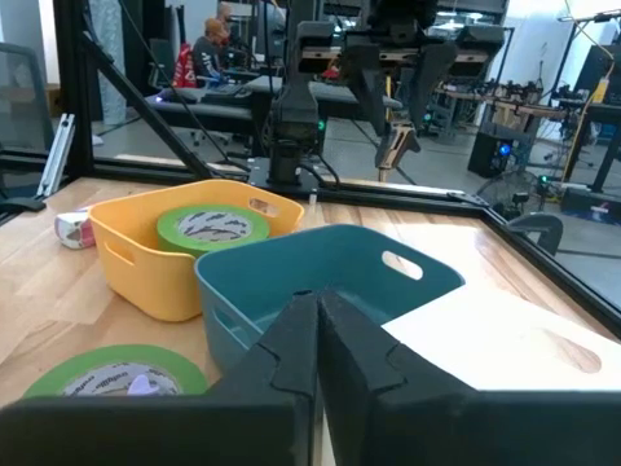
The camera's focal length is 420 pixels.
1. How far is the green tape roll at (199,228) from me, looking through this camera (centimeters)? Round it.
43
2. left or right of the jaws: the green tape roll at (199,228)
left
